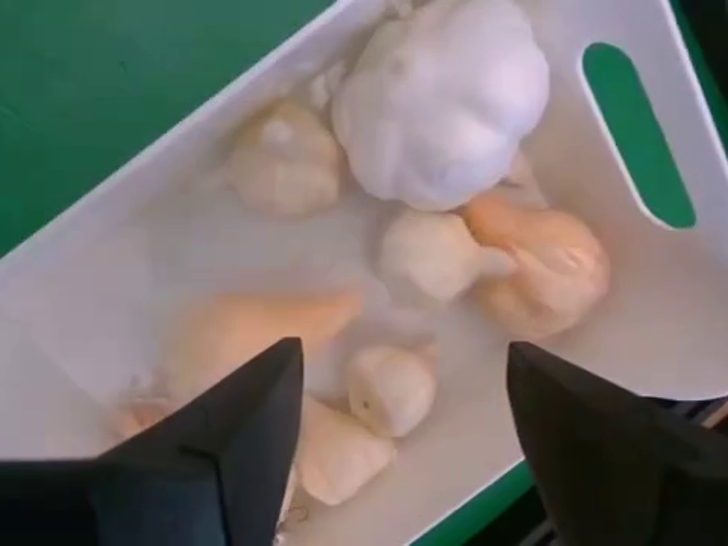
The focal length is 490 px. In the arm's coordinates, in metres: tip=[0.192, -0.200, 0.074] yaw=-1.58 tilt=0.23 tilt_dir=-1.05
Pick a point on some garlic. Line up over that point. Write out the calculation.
Garlic: at (440, 100)
Where the gripper would land: (350, 276)
Error right in the picture ≈ 0.015 m
Error up in the picture ≈ 0.058 m
Picture right, in the arm's axes = (cos(yaw), sin(yaw)) = (cos(-1.58), sin(-1.58)) = (-0.009, -1.000)
Picture up, in the arm's axes = (-sin(yaw), cos(yaw)) = (1.000, -0.009)
Move = error right · picture right + error up · picture up = 0.015 · (-0.009, -1.000) + 0.058 · (1.000, -0.009) = (0.058, -0.016) m
Goal = tip + move = (0.192, -0.200) + (0.058, -0.016) = (0.250, -0.216) m
Length of the move = √(0.058² + (-0.016)²) = 0.060 m
Already lined up (within 0.02 m)? 0.060 ≥ 0.02, so no
